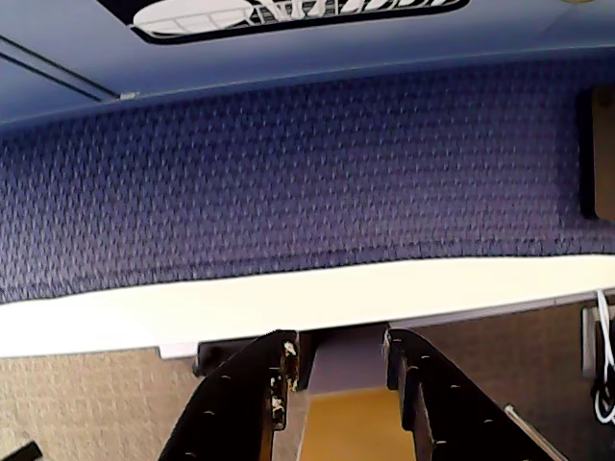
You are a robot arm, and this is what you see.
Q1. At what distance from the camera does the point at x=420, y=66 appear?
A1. 0.247 m

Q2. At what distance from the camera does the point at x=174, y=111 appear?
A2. 0.250 m

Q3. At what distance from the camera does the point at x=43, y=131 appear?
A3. 0.251 m

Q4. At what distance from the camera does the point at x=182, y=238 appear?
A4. 0.256 m

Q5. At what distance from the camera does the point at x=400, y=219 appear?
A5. 0.252 m

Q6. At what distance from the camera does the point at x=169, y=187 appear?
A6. 0.254 m

